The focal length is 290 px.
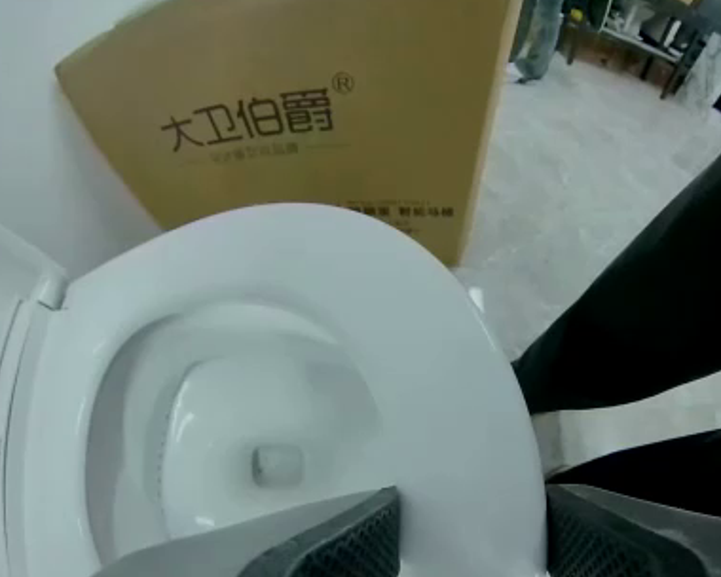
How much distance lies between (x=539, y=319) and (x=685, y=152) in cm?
151.1

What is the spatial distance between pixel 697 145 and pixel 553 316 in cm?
175.8

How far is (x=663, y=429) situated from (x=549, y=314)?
41.4cm

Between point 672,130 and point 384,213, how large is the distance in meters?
1.89

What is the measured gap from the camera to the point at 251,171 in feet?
1.83

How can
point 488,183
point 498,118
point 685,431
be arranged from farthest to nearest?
point 498,118 → point 488,183 → point 685,431

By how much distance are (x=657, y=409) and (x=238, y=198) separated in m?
1.06

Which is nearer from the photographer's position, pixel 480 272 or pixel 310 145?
pixel 310 145

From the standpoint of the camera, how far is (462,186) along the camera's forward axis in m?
0.50

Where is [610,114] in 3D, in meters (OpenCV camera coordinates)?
(1.149, -0.984, 1.021)

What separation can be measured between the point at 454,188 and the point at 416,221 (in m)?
0.11

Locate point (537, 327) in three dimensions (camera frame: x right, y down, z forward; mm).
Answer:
(395, 79, 557)

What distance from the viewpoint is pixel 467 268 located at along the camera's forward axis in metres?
0.67

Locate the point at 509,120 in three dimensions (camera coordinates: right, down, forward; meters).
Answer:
(0.536, -0.708, 0.996)

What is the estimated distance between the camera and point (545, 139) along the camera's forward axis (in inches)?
35.96

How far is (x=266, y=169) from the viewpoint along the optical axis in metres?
0.55

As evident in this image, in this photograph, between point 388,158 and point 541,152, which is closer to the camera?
point 388,158

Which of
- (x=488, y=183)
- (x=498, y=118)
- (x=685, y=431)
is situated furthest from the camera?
(x=498, y=118)

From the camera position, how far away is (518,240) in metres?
0.69

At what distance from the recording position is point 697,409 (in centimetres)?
33.8

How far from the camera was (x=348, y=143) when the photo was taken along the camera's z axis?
1.567 ft

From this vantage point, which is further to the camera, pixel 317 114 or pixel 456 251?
pixel 456 251

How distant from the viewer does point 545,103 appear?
1.07m
